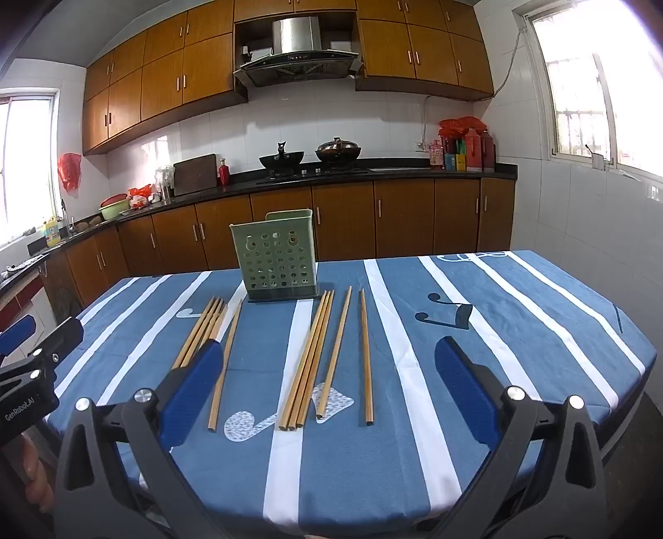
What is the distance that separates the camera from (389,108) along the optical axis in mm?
1754

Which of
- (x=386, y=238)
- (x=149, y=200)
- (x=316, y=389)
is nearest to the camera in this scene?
(x=316, y=389)

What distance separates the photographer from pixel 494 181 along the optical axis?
1.48 metres

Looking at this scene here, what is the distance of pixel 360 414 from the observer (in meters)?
0.22

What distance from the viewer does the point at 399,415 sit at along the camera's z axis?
211 mm

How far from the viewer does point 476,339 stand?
29.3cm

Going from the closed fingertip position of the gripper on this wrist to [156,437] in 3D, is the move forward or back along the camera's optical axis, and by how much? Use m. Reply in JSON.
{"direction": "back", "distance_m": 0.087}

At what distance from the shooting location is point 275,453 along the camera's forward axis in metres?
0.18

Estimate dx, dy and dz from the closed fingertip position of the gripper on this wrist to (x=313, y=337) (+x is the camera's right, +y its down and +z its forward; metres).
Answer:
(-0.023, 0.053, 0.201)

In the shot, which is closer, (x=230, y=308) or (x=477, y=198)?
(x=230, y=308)

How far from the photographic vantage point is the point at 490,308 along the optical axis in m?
0.35

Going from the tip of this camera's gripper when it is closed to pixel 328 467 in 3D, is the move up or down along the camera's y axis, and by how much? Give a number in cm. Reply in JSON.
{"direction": "down", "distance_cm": 12.9}

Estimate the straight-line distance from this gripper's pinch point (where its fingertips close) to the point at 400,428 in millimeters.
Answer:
144

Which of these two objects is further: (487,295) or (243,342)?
(487,295)

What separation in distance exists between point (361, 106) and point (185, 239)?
1.67 meters

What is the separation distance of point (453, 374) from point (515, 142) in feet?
6.93

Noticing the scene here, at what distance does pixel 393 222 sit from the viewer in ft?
5.14

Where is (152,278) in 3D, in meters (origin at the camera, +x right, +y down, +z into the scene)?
(-0.478, 0.023, 0.565)

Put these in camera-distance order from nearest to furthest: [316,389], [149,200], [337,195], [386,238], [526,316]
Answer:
1. [316,389]
2. [526,316]
3. [337,195]
4. [386,238]
5. [149,200]

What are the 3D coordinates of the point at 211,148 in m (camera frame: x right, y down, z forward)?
(-0.986, -1.010, 1.779)

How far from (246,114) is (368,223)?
1334 mm

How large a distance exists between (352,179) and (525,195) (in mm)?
1310

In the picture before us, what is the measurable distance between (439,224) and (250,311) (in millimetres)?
1512

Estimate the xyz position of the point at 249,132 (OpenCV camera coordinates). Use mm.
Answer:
(-651, -1104, 1763)

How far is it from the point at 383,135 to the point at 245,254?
6.197 ft

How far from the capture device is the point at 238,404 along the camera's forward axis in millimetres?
232

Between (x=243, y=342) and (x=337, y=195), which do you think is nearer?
(x=243, y=342)
